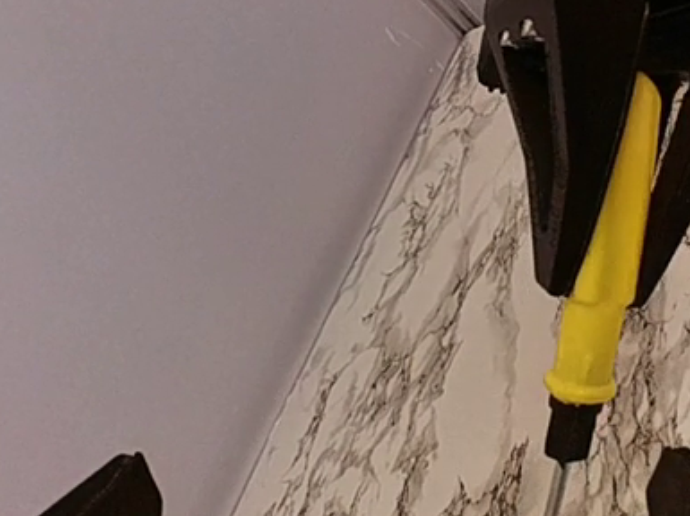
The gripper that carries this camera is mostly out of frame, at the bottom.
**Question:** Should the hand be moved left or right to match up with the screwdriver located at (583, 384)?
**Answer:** right

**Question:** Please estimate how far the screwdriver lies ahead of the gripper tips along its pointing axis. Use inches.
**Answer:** 1.7

